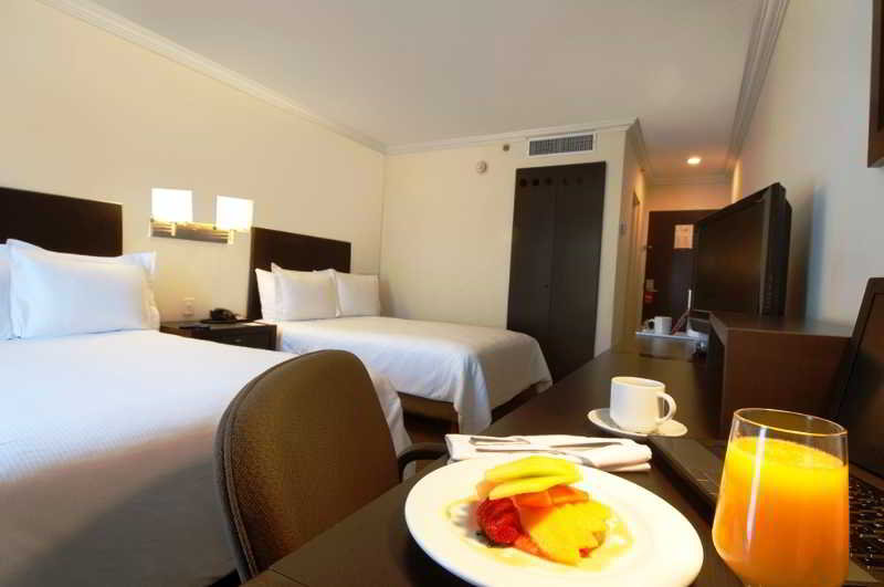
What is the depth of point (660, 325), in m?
2.081
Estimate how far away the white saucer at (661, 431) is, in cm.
72.7
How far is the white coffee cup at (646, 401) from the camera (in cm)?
69.7
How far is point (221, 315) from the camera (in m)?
3.274
